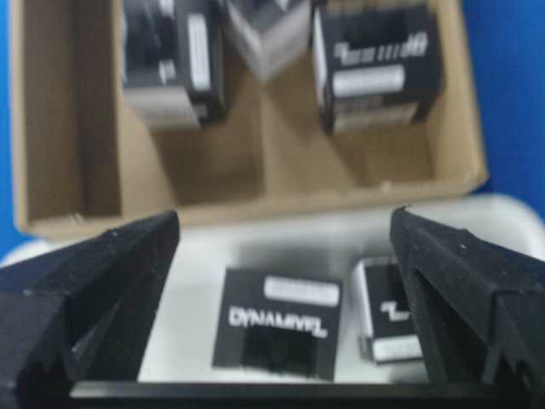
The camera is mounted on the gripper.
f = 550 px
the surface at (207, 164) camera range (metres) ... 0.325
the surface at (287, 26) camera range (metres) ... 0.292
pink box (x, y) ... no pink box in view
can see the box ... yep
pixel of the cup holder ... cup holder not found
